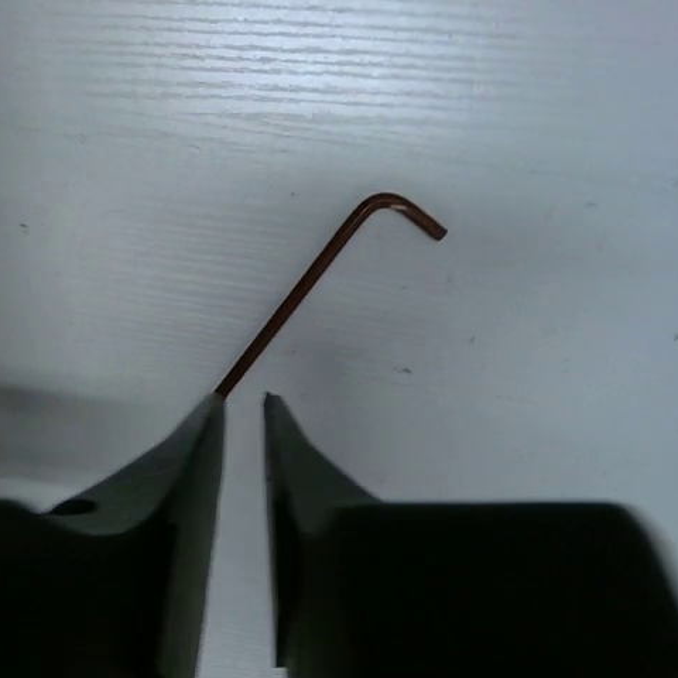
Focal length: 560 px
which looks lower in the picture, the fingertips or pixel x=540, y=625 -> pixel x=540, y=625
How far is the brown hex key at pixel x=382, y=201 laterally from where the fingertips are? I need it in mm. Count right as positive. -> +51
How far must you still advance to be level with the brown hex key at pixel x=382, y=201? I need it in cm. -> 10.2
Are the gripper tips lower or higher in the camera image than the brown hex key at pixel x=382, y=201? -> lower
